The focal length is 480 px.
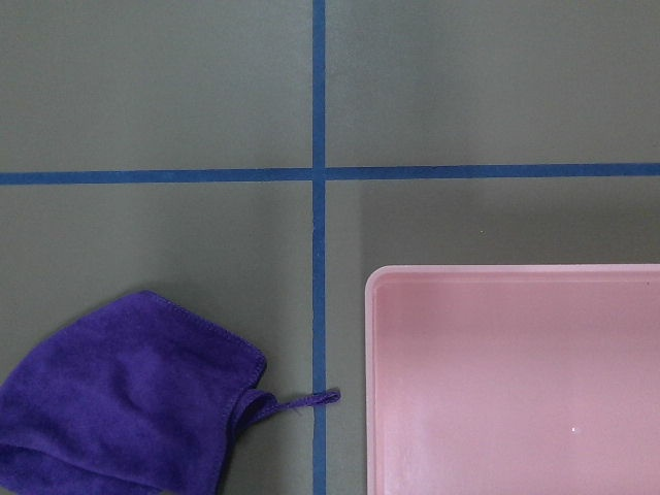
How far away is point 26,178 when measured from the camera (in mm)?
386

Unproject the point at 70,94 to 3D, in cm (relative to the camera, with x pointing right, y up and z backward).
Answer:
(-21.2, 12.4, -38.7)

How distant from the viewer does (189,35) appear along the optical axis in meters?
0.387

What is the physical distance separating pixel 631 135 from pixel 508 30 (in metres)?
0.126

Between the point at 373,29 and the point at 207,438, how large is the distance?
343mm

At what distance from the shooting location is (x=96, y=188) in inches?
15.10

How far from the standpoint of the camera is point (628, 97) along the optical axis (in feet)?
1.220

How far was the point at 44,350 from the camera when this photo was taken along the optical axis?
36.4 centimetres

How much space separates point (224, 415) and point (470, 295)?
0.678ft

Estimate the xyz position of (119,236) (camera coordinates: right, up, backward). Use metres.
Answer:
(-0.170, 0.007, -0.382)

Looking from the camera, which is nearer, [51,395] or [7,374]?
[51,395]

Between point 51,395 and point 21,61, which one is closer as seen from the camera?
point 51,395

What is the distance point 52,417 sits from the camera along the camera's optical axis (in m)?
0.357

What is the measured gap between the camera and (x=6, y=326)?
1.257ft

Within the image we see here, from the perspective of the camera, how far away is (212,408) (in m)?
0.359

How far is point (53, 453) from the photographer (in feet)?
1.155

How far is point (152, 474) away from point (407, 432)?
0.195m

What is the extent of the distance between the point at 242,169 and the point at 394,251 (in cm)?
13.6

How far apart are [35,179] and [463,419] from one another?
0.387 metres

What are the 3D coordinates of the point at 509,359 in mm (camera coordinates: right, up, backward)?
(136, -86, -362)
